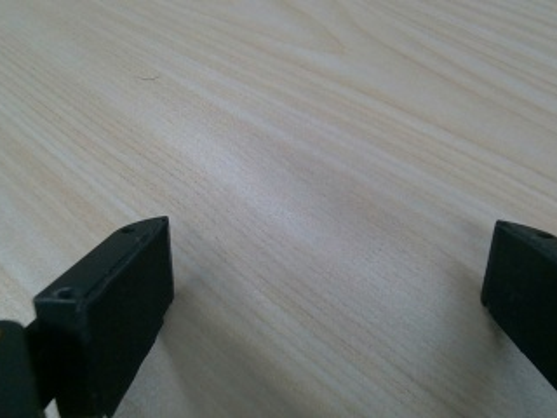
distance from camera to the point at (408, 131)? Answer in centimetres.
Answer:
Somewhere near 12.8 centimetres.
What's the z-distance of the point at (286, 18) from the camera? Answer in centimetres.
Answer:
The point at (286, 18) sits about 15.8 centimetres away.
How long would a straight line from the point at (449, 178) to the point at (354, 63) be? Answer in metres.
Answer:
0.058 metres
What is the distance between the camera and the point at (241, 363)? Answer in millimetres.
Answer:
Its depth is about 95 millimetres.
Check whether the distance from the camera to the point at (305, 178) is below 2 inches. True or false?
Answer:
False.
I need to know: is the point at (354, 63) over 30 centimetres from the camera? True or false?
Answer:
False.
